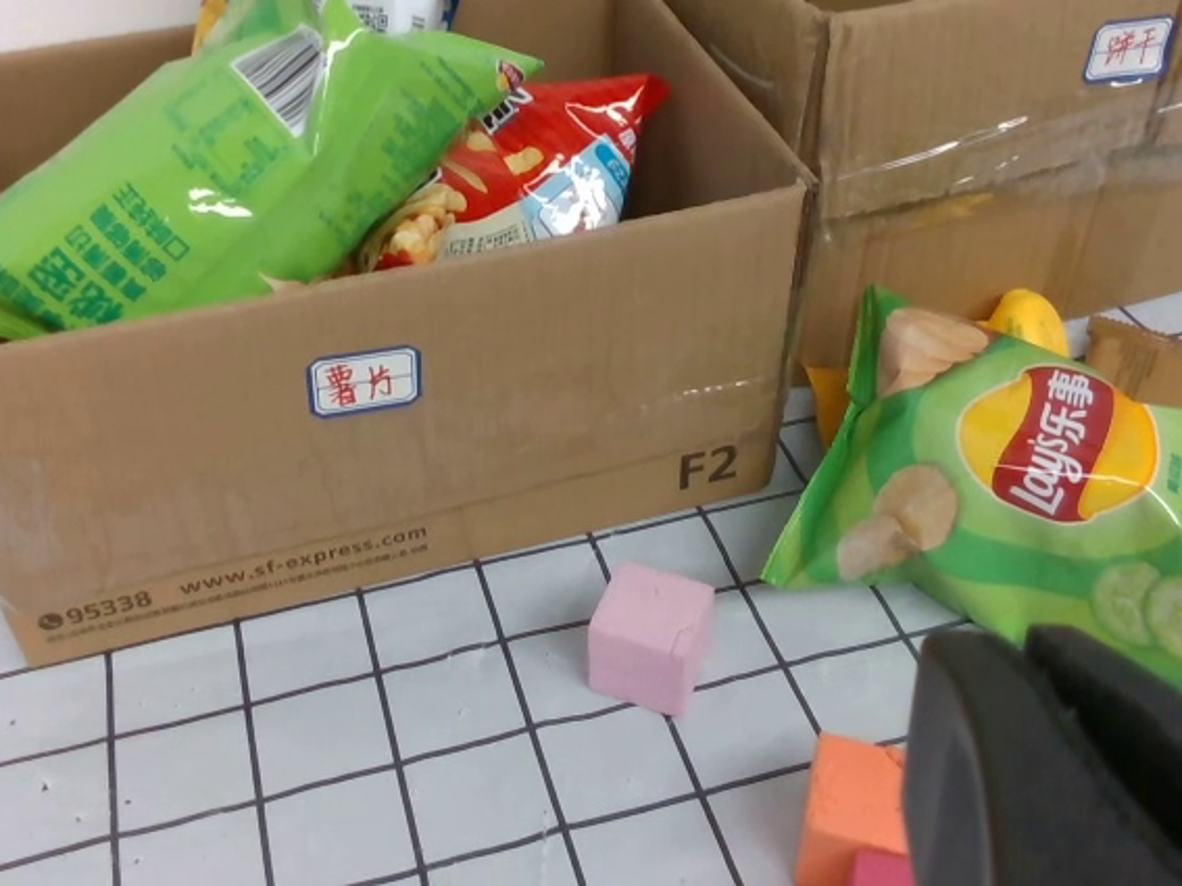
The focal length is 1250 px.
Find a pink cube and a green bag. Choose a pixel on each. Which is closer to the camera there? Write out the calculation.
Pink cube: at (653, 616), depth ≈ 44.0 cm
Green bag: at (232, 182), depth ≈ 39.9 cm
Depths: 39.9 < 44.0
Closer: green bag
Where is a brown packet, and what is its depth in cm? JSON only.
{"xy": [1143, 363], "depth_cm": 55.8}
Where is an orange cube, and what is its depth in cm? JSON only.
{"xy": [851, 814], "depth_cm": 37.9}
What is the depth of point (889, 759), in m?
0.391
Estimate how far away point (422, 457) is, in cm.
45.5
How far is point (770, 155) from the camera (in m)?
0.455
